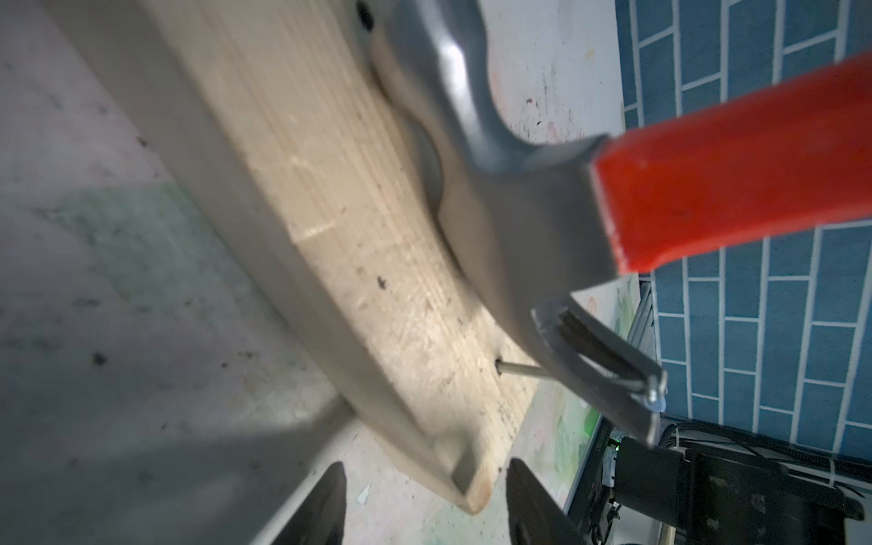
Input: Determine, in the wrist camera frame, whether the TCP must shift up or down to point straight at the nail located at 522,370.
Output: Up
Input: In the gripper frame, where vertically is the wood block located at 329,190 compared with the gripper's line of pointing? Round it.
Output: Up: 8 cm
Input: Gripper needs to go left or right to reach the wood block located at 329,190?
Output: Left
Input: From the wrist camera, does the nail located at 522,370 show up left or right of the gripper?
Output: Right
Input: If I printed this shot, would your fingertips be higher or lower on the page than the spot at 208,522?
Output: Higher
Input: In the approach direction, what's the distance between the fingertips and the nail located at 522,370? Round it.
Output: ~2 cm
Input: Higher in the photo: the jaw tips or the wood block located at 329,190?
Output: The wood block located at 329,190
